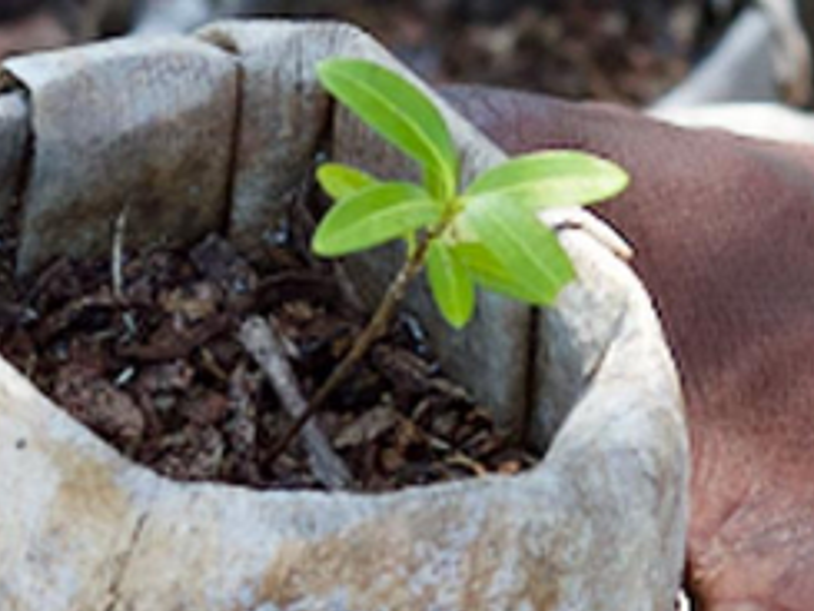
Q1. Is the surface at (513, 197) more in the foreground than the surface at (772, 363)? (yes/no)
A1. yes

Q2. Tell me the distance from the camera to the seedling @ (446, 210).
A2. 39.0cm

Q3. Report the depth value at the surface at (586, 439).
A3. 38.1cm

Q4. So how far away from us is the surface at (11, 167) in this picture?
A4. 41.4cm

Q5. What distance is there between the surface at (11, 167) and the seedling @ (446, 210)?
A5. 5.4cm

